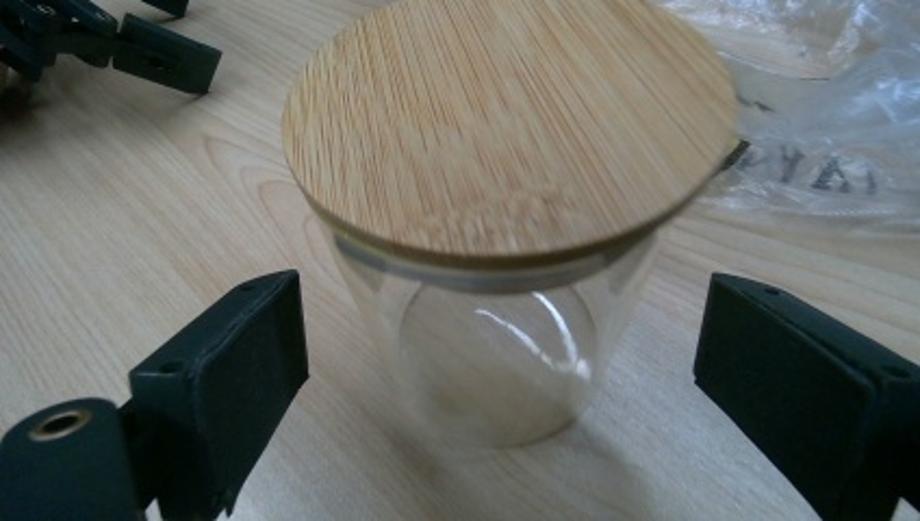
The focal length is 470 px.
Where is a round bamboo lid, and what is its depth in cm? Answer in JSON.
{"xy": [508, 126], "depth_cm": 6.8}
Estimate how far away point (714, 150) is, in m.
0.06
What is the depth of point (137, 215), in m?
0.19
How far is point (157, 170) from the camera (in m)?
0.20
